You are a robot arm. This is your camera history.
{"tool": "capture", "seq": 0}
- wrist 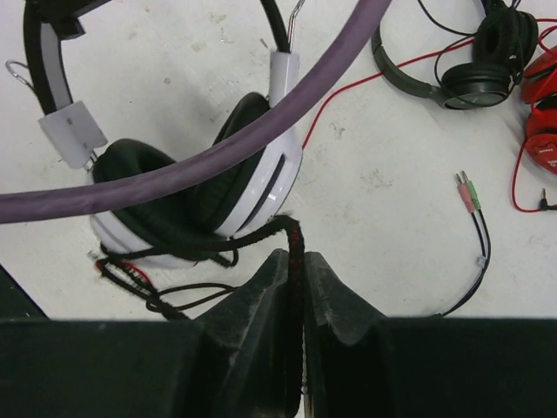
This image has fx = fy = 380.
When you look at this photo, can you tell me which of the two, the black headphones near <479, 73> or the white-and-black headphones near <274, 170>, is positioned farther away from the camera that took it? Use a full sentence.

In this photo, of the black headphones near <479, 73> and the white-and-black headphones near <274, 170>, the more distant one is the black headphones.

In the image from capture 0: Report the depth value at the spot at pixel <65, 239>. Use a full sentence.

The scene depth at the spot at pixel <65, 239> is 0.389 m.

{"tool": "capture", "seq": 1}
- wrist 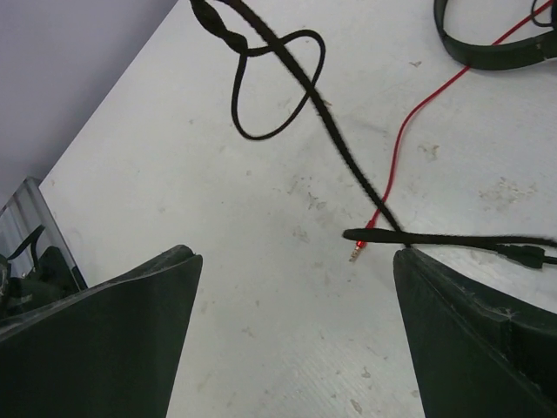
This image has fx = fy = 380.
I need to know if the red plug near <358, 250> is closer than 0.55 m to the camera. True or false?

true

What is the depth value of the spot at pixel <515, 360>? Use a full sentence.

Measured from the camera, the spot at pixel <515, 360> is 0.066 m away.

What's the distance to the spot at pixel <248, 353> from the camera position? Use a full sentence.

The distance from the camera to the spot at pixel <248, 353> is 0.336 m.

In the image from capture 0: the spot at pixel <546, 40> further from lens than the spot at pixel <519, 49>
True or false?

true

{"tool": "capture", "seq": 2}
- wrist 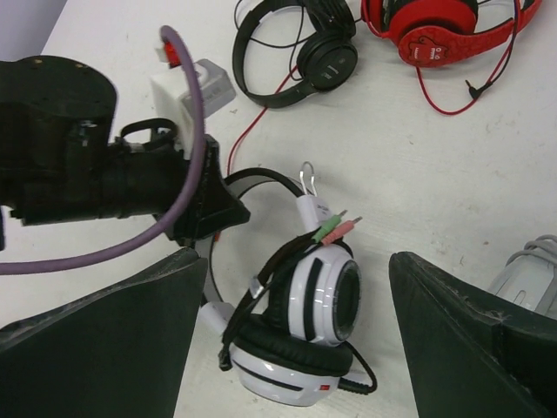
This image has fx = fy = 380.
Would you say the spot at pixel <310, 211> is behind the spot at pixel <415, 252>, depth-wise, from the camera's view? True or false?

false

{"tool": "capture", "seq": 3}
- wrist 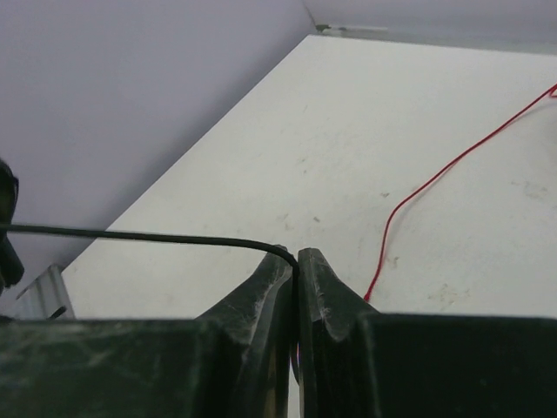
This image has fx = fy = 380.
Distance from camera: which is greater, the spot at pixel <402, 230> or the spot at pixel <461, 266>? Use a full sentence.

In terms of distance to the camera, between the spot at pixel <402, 230> and the spot at pixel <461, 266> the larger belongs to the spot at pixel <402, 230>.

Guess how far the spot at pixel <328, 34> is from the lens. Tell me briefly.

The depth of the spot at pixel <328, 34> is 0.824 m.

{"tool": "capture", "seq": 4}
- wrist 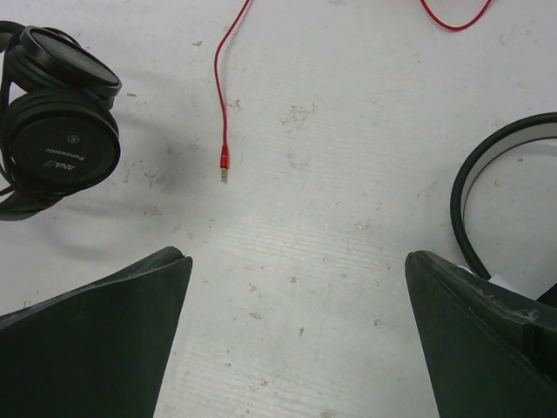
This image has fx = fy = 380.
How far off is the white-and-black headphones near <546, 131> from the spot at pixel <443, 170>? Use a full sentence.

Measured point to point, the spot at pixel <443, 170> and the white-and-black headphones near <546, 131> are 0.082 m apart.

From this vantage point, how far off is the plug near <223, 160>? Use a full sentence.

From the viewpoint of this photo, the plug near <223, 160> is 0.371 m away.

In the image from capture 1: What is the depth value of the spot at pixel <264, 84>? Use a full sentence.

The range from the camera to the spot at pixel <264, 84> is 0.446 m.

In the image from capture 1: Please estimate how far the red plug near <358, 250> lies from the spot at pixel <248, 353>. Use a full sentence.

The spot at pixel <248, 353> lies at a distance from the red plug near <358, 250> of about 0.134 m.

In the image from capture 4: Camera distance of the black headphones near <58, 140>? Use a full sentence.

The scene depth at the black headphones near <58, 140> is 0.256 m.

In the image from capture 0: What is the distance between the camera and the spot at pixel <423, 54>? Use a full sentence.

In camera coordinates, the spot at pixel <423, 54> has a depth of 0.423 m.

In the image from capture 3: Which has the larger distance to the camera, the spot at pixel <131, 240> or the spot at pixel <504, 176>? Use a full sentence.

Looking at the spot at pixel <131, 240> and the spot at pixel <504, 176>, the one further back is the spot at pixel <131, 240>.

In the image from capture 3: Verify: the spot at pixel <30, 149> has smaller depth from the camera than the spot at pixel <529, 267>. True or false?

false

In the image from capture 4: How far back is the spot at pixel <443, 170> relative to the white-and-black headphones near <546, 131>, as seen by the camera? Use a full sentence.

The spot at pixel <443, 170> sits deeper in the scene than the white-and-black headphones near <546, 131>, by 0.045 m.

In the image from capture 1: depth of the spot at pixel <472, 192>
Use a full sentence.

The range from the camera to the spot at pixel <472, 192> is 0.282 m.

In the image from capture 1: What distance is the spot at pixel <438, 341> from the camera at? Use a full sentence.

From where the picture was taken, the spot at pixel <438, 341> is about 0.102 m away.

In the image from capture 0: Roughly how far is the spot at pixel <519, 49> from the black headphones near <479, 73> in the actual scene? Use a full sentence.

The real-world distance between the spot at pixel <519, 49> and the black headphones near <479, 73> is approximately 0.053 m.

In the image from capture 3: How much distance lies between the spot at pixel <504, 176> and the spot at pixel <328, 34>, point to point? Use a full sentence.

Taking depth into account, the spot at pixel <504, 176> and the spot at pixel <328, 34> are 0.571 m apart.

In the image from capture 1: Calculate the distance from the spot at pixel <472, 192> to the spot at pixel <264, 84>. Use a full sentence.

The spot at pixel <472, 192> and the spot at pixel <264, 84> sit about 0.269 m from each other.

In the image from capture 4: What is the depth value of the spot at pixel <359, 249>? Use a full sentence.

The spot at pixel <359, 249> appears at a camera distance of 0.322 m.

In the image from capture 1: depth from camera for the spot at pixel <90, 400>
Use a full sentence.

Relative to the camera, the spot at pixel <90, 400> sits at a depth of 0.075 m.

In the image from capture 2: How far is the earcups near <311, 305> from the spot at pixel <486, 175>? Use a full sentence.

The vector from the earcups near <311, 305> to the spot at pixel <486, 175> has a length of 0.234 m.

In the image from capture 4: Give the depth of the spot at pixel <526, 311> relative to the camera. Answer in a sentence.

The distance between the camera and the spot at pixel <526, 311> comes out to 0.079 m.

